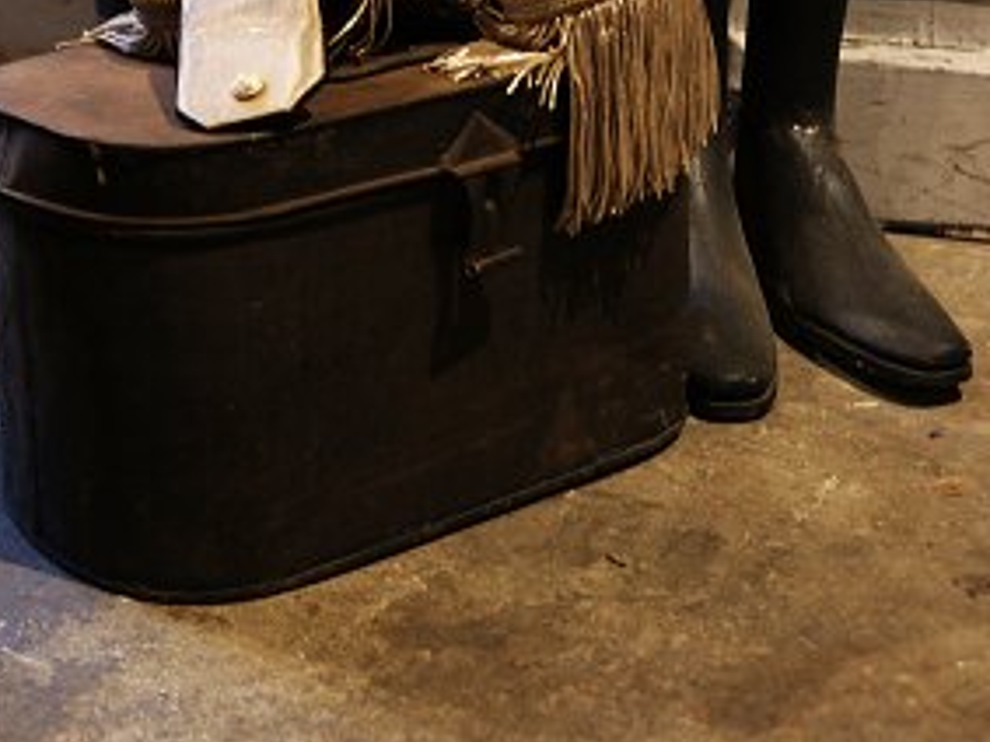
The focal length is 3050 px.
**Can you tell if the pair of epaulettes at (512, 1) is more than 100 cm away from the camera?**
Yes

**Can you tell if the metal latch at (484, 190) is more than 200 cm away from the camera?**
No

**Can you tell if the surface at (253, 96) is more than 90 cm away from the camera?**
Yes

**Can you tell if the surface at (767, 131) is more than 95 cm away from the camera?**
Yes

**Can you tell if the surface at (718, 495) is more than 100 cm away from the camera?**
Yes

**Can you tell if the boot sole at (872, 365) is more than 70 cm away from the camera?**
Yes

